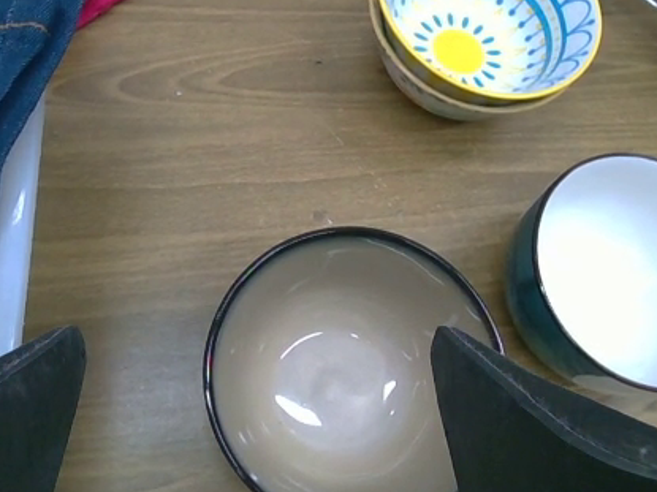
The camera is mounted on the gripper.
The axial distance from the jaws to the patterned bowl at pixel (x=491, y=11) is 26.5 cm.
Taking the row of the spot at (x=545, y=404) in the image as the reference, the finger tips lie above it.
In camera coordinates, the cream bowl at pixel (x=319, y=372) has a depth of 30.4 cm.
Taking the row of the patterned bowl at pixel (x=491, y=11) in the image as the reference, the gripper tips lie below it.
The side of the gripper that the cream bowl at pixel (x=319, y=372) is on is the right.
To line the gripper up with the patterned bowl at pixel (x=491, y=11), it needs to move 12.9 cm right.
